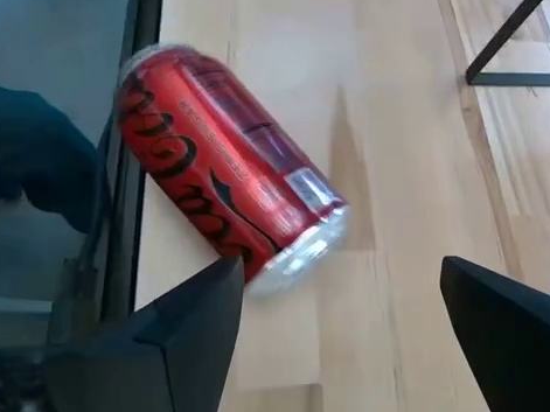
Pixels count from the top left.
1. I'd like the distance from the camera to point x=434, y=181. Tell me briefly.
About 239 mm.
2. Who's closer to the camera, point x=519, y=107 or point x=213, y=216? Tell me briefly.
Point x=213, y=216.
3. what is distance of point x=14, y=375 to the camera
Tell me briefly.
I'd say 38 mm.
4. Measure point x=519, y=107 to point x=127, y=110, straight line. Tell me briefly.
About 266 mm, straight-line.
